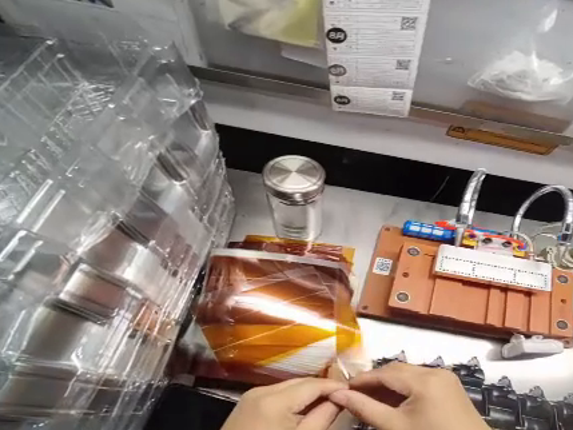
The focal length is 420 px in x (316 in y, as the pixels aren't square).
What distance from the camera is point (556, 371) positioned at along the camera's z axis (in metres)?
1.115

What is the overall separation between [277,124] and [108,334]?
404mm

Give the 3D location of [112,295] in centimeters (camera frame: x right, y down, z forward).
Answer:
(-13.7, 8.8, 37.0)

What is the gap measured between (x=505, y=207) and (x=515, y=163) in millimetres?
112

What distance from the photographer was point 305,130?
1.995 feet

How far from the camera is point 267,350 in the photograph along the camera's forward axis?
1.628 feet

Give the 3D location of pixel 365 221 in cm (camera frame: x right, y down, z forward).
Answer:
(13.4, 1.3, 69.8)

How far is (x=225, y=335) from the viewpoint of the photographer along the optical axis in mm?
609

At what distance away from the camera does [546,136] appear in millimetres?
505

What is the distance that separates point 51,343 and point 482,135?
0.537 m

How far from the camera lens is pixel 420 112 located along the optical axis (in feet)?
1.801

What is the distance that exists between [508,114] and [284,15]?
276 millimetres

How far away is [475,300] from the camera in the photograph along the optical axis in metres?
0.527

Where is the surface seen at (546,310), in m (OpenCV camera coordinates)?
(0.361, 0.173, 0.510)

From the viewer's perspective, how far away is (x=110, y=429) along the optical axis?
41.3cm

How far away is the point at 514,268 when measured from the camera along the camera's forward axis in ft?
1.750
